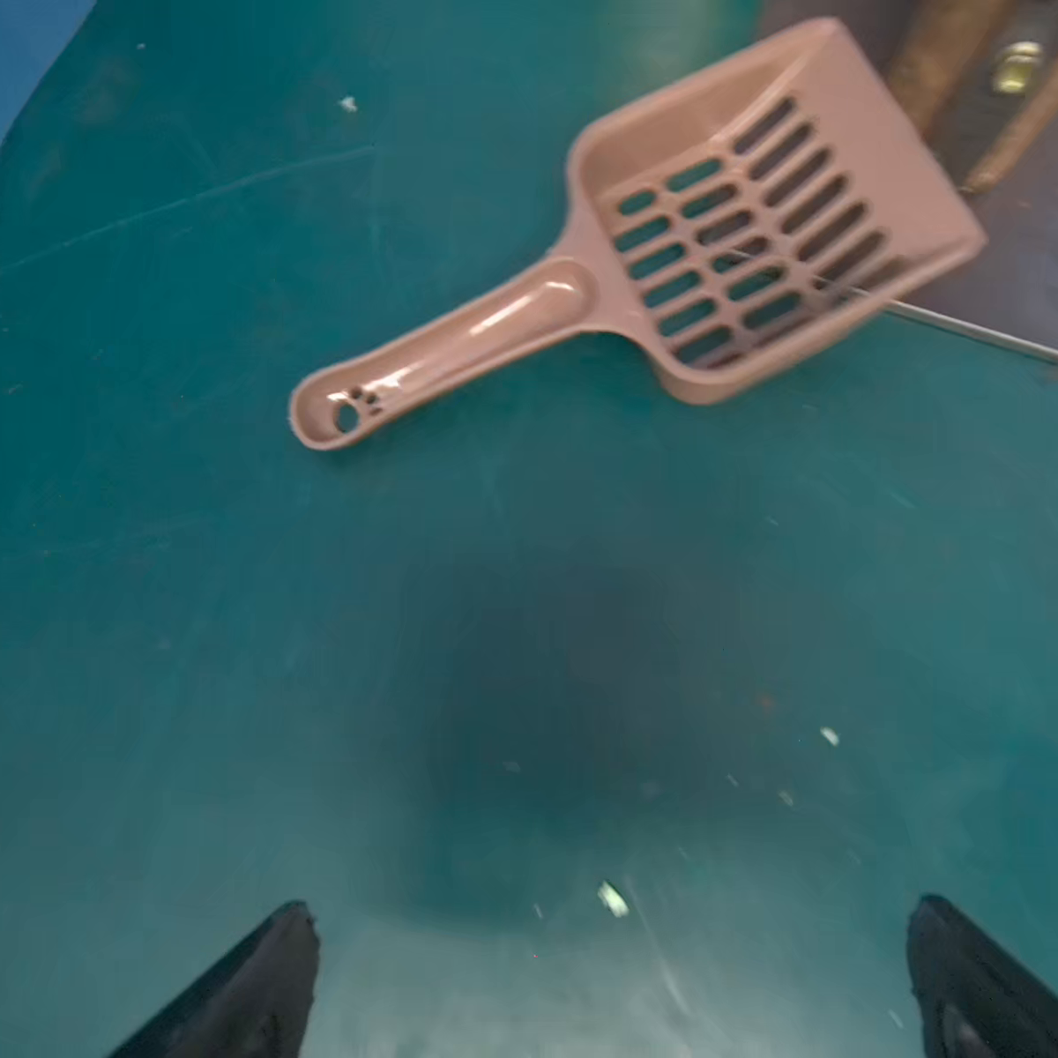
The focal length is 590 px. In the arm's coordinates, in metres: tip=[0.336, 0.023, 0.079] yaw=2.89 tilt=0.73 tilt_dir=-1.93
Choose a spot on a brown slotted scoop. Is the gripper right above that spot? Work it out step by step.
Brown slotted scoop: pixel (766, 207)
Where the gripper would land: (590, 832)
Offset right in the picture ≈ 0.058 m
Offset up in the picture ≈ 0.183 m
Picture right, in the arm's axes = (cos(yaw), sin(yaw)) = (cos(2.89), sin(2.89)) = (-0.969, 0.249)
Picture up, in the arm's axes = (-sin(yaw), cos(yaw)) = (-0.249, -0.969)
Move = offset right × picture right + offset up × picture up = 0.058 × (-0.969, 0.249) + 0.183 × (-0.249, -0.969) = (-0.102, -0.163) m
Target = tip + move = (0.336, 0.023) + (-0.102, -0.163) = (0.234, -0.140) m
Length of the move = √((-0.102)² + (-0.163)²) = 0.192 m
Lined up (within 0.02 m)? 0.192 ≥ 0.02, so no
